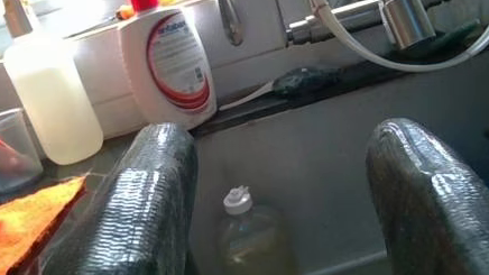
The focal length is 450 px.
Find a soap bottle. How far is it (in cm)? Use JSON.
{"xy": [259, 262], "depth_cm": 47.1}
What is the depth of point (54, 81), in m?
0.480
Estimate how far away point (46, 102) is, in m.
0.482
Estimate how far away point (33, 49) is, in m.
0.465
